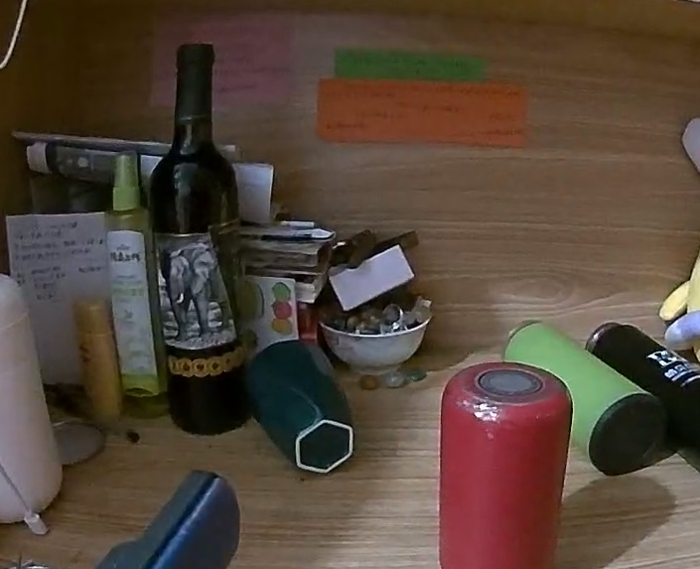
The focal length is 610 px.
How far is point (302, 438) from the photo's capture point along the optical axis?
1.323ft

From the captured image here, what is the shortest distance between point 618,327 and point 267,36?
17.48 inches

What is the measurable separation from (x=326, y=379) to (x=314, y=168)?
9.98 inches

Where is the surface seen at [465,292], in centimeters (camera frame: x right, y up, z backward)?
(12.2, -0.8, -64.4)

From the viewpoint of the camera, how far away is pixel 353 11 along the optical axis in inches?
21.61

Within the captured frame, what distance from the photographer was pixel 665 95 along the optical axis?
57.1 cm

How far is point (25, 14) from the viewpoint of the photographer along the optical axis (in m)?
0.445

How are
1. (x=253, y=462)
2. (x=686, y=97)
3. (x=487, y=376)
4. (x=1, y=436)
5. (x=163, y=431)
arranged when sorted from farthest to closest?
(x=686, y=97)
(x=163, y=431)
(x=253, y=462)
(x=1, y=436)
(x=487, y=376)

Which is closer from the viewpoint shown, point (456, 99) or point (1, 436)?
point (1, 436)

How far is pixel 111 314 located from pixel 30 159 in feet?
0.498

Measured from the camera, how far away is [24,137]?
46.5cm

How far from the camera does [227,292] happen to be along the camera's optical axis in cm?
45.8

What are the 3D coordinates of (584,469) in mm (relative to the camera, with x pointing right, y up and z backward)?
(169, -137, -412)

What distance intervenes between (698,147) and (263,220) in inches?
17.79

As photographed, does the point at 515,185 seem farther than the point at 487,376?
Yes

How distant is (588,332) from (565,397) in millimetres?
425

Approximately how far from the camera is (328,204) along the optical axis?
62.5 cm

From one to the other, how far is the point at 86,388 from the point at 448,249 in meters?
0.383

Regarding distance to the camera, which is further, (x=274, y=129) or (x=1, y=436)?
(x=274, y=129)

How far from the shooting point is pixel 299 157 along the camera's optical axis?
0.614 metres

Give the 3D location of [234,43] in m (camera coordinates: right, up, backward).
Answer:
(-0.125, 0.240, -0.581)

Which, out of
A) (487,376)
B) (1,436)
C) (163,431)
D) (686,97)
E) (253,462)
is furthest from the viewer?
(686,97)

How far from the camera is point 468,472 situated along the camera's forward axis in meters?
0.260
